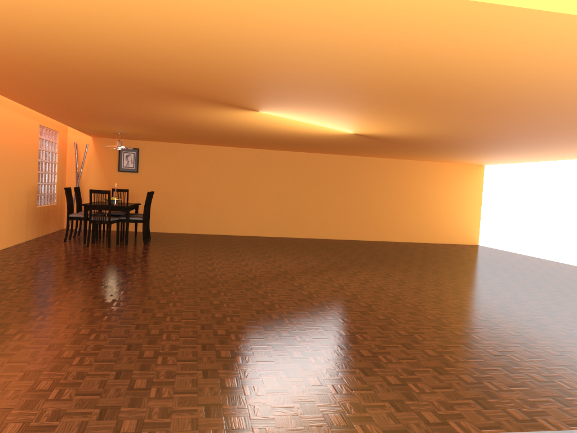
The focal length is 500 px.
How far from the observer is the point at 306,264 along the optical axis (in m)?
6.51

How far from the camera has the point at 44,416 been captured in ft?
6.47

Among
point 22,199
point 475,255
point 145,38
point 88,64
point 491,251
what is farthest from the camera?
point 491,251

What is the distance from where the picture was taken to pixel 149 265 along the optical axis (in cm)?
567

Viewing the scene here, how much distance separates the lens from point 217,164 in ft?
31.7

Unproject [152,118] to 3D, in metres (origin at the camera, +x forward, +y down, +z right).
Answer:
(6.05, -1.18, -1.65)

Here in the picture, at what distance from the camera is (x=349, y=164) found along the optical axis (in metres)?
10.2

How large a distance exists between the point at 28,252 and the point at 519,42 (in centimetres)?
581

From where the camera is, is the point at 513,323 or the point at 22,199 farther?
the point at 22,199

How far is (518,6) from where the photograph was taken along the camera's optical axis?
1958mm

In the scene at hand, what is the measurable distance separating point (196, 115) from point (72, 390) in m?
3.81

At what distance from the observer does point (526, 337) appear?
11.7ft

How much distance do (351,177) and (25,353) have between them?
8.11 metres

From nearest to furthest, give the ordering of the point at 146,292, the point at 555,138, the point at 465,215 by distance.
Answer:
the point at 146,292
the point at 555,138
the point at 465,215

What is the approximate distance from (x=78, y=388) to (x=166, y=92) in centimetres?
272

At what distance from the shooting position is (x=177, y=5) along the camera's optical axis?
216cm

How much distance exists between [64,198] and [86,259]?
3.77 metres

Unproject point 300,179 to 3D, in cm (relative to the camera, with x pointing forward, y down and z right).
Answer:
(998, -74, 23)

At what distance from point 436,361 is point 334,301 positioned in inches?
59.6

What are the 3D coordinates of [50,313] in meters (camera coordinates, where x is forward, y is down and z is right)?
(3.47, 0.67, -1.65)

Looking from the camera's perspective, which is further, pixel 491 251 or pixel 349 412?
pixel 491 251

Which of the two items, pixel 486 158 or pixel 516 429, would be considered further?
pixel 486 158

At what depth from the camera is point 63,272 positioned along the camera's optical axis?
197 inches
